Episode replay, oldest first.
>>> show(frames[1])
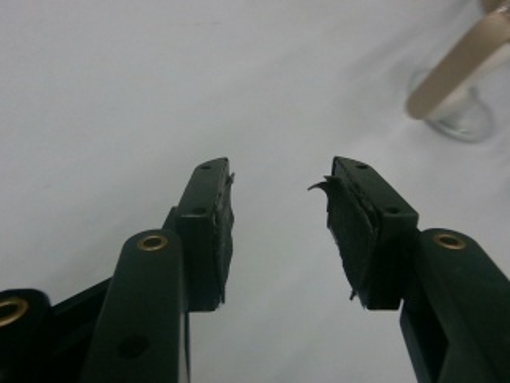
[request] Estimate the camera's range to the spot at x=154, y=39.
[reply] ~24.4 cm
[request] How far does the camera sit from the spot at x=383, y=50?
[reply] ~29.9 cm
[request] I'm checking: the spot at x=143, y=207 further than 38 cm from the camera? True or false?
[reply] False
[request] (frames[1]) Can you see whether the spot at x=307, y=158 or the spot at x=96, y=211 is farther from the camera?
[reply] The spot at x=307, y=158
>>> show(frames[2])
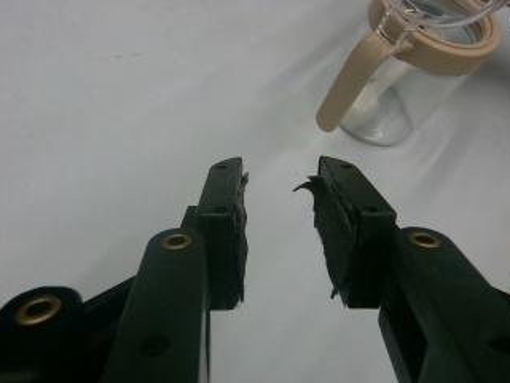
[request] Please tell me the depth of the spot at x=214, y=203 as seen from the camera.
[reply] ~8.4 cm
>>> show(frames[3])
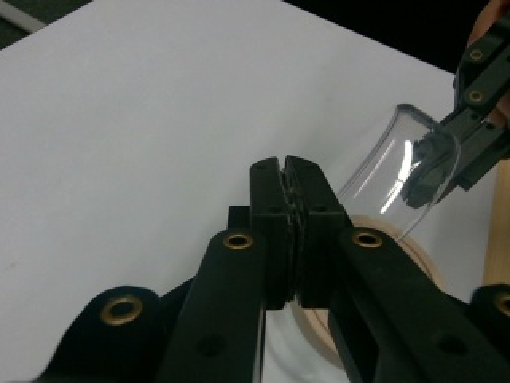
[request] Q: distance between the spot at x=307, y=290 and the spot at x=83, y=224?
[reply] ~22.3 cm
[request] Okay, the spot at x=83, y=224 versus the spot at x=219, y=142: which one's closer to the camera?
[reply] The spot at x=83, y=224
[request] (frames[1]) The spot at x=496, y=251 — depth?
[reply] ~22.4 cm
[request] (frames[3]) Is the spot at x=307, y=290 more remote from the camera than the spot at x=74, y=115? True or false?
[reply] False
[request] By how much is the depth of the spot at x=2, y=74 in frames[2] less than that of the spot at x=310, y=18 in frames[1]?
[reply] 6.1 cm
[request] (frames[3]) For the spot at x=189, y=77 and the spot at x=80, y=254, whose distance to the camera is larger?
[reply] The spot at x=189, y=77
